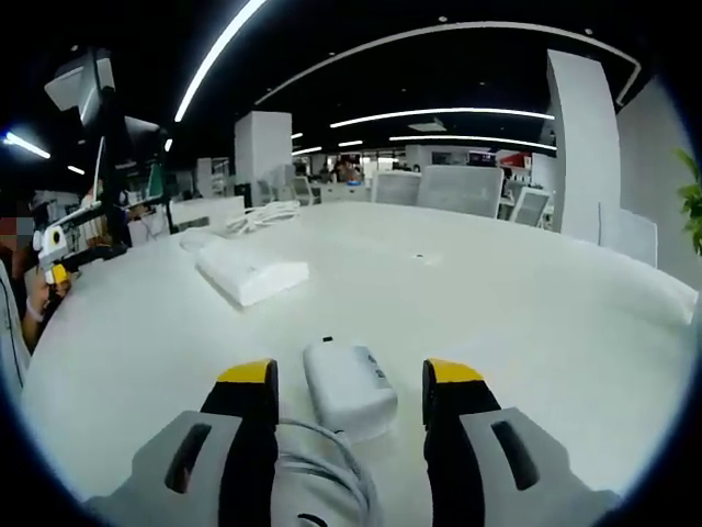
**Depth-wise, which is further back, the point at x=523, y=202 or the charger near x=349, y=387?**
the point at x=523, y=202

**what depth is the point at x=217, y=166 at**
469.8 cm

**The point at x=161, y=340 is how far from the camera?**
15.5 cm

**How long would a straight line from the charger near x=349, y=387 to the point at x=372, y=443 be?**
4.5 cm

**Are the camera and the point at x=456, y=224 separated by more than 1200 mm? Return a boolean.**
false

